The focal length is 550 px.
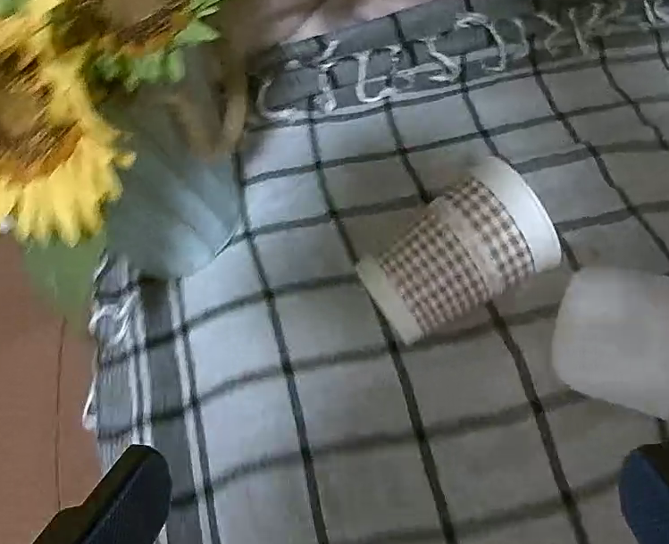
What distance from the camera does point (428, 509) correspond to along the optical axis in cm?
24.5

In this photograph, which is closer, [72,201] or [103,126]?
[103,126]

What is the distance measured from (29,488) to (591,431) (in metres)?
0.347

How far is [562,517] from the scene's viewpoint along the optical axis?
0.226 metres

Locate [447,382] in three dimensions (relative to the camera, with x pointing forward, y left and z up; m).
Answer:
(0.280, -0.059, -0.058)

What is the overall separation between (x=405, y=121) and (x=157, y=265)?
20.8 cm

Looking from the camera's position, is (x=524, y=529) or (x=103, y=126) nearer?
(x=103, y=126)

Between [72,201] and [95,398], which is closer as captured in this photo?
[72,201]

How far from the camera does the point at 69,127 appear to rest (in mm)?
174

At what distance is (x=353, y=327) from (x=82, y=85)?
0.202 metres

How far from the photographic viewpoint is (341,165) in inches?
15.33

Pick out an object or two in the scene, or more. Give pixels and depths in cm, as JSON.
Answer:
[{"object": "checked paper cup", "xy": [460, 250], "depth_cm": 26.0}, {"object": "white cup", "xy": [625, 339], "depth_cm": 21.7}]

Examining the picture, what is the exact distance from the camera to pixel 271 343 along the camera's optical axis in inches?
12.57

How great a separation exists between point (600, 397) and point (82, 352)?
1.079 feet

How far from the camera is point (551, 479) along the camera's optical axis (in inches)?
9.37

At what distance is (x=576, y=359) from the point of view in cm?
22.8

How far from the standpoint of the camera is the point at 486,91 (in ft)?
1.305

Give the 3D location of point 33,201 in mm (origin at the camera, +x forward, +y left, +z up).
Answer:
(195, 120, 29)
